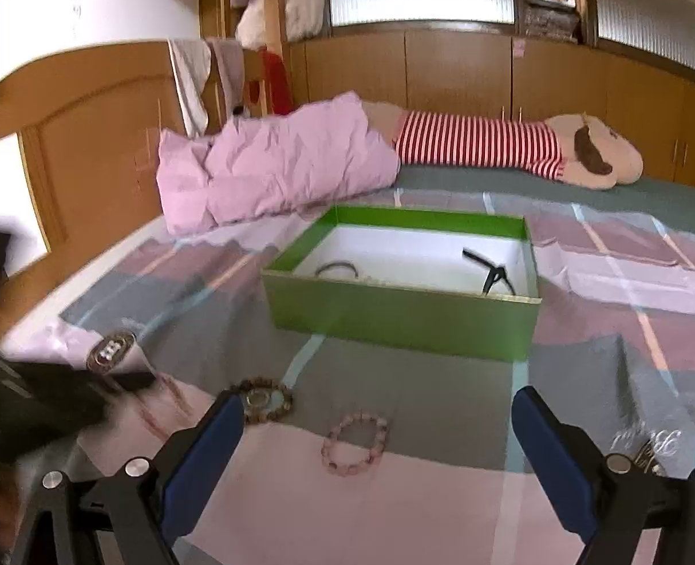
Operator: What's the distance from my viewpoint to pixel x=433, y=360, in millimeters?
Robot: The image puts pixel x=433, y=360 at a depth of 321 mm.
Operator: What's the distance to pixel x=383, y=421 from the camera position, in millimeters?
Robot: Pixel x=383, y=421 is at a depth of 268 mm.
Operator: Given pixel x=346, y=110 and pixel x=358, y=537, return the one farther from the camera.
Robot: For pixel x=346, y=110 versus pixel x=358, y=537, the deeper object is pixel x=346, y=110.
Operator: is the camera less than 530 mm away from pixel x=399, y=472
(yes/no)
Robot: yes
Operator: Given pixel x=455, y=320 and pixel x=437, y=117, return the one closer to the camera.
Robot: In the comparison between pixel x=455, y=320 and pixel x=437, y=117, the closer to the camera is pixel x=455, y=320.
